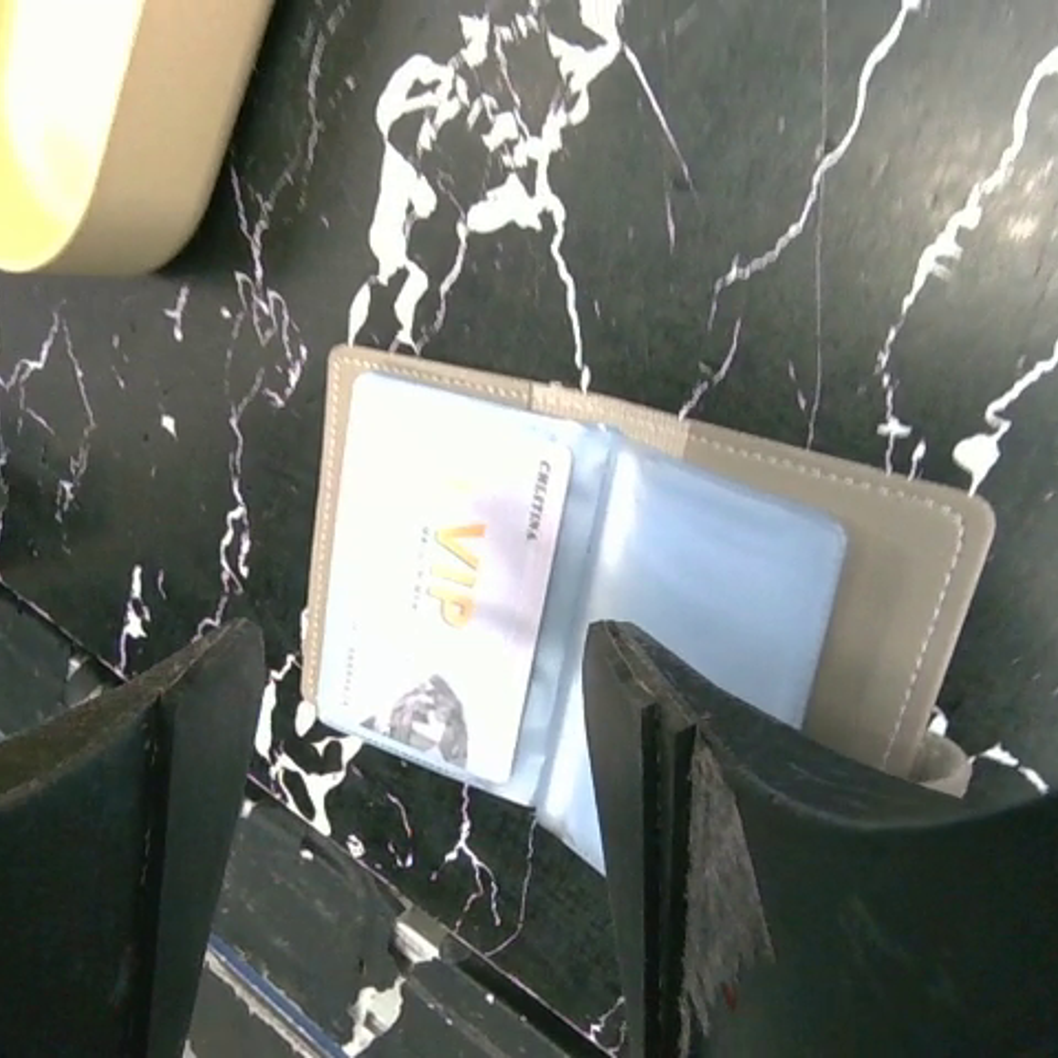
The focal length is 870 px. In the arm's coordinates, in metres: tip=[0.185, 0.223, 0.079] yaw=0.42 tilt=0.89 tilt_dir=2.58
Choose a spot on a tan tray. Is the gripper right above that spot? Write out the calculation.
Tan tray: at (58, 131)
Going straight down, the gripper lands at: (558, 578)
Offset right in the picture ~ -0.177 m
Offset up in the picture ~ 0.119 m
Picture right, in the arm's axes = (cos(yaw), sin(yaw)) = (cos(0.42), sin(0.42)) = (0.913, 0.408)
Picture up, in the arm's axes = (-sin(yaw), cos(yaw)) = (-0.408, 0.913)
Move = offset right * picture right + offset up * picture up = -0.177 * (0.913, 0.408) + 0.119 * (-0.408, 0.913) = (-0.210, 0.036) m
New position = tip + move = (0.185, 0.223) + (-0.210, 0.036) = (-0.025, 0.259) m
Length of the move = sqrt((-0.210)**2 + 0.036**2) = 0.213 m
Lined up (within 0.02 m)? 0.213 >= 0.02, so no
